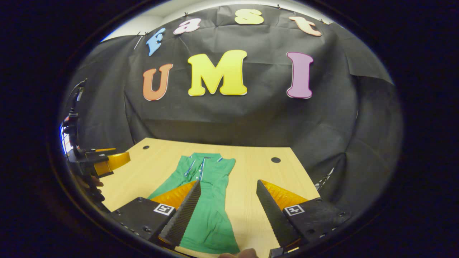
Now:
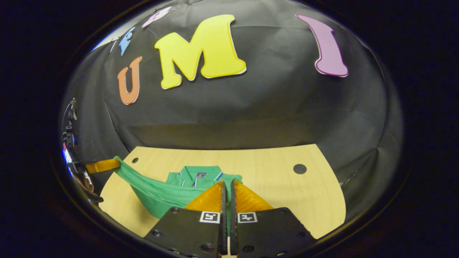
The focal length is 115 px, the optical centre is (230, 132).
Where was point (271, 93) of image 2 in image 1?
[259, 108]
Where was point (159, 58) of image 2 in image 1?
[190, 72]
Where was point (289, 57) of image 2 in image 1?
[274, 87]
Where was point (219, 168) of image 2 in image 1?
[220, 155]
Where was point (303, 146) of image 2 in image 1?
[280, 148]
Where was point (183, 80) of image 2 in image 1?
[206, 92]
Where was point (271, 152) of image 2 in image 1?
[256, 149]
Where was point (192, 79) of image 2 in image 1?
[213, 93]
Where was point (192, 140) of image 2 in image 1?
[200, 135]
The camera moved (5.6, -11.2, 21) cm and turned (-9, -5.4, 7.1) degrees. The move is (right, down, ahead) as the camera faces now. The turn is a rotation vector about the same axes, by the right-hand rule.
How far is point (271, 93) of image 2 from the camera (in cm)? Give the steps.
In image 1: (259, 108)
Lens distortion: too large to triangulate
Estimated depth ≈ 32.7 cm
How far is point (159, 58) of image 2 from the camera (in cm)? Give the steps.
In image 1: (190, 72)
Lens distortion: too large to triangulate
Estimated depth ≈ 30.8 cm
